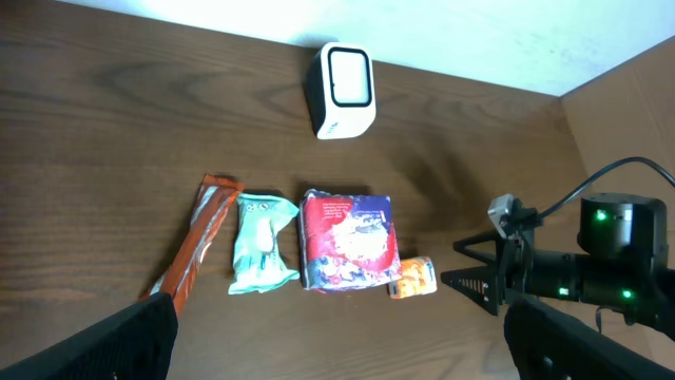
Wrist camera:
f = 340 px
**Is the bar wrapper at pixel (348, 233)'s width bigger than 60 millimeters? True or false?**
True

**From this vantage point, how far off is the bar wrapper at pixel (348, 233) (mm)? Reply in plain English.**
I'd estimate 436 millimeters.

